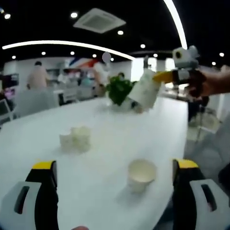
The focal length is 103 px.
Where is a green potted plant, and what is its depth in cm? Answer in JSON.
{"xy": [119, 91], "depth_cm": 78.3}
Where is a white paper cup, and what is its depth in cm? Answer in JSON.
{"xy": [146, 92], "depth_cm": 20.8}
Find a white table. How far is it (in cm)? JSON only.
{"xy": [106, 119], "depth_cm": 71.3}
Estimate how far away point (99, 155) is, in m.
0.373
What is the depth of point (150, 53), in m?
4.440
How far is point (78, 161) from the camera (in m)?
0.336
